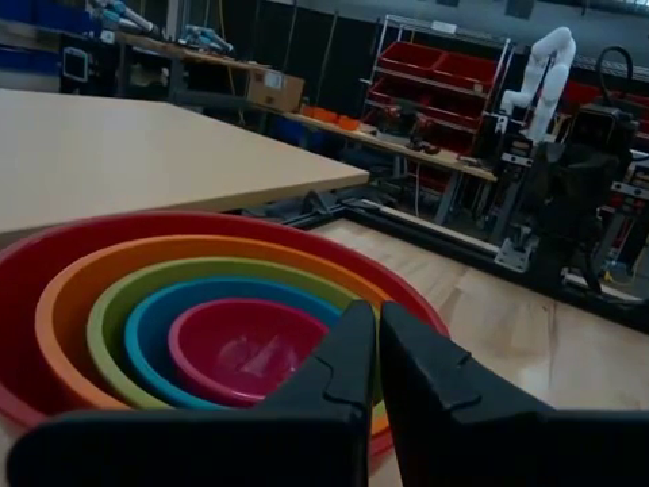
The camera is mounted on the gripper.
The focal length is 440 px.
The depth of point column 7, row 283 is 24 centimeters.
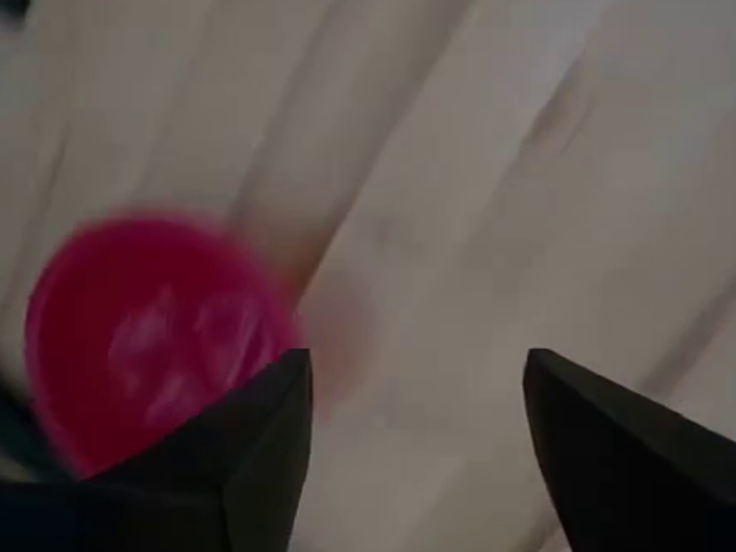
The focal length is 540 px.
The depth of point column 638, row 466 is 7 centimeters.
